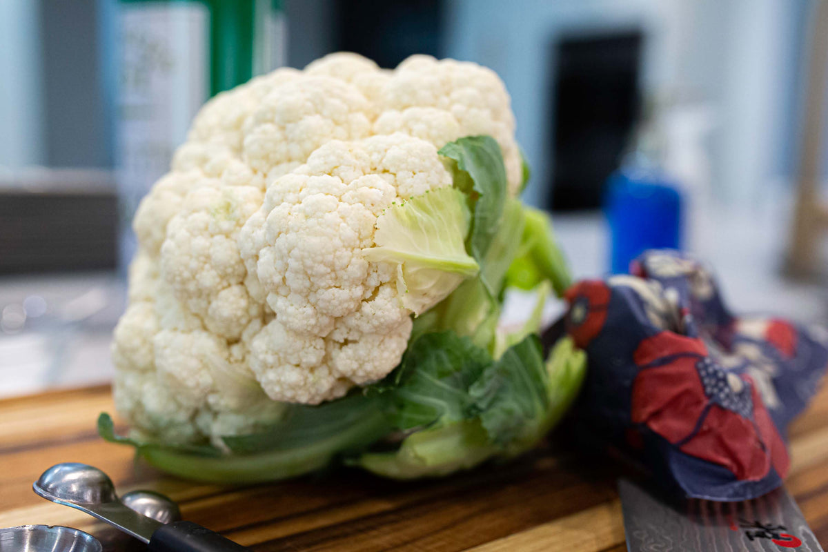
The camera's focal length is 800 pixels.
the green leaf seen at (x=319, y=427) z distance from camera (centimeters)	36
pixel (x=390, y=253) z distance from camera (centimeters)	32
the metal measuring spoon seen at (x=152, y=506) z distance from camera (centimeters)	33
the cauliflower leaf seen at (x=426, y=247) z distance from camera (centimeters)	33
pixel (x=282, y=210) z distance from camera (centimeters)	33
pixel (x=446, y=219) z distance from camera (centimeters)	34
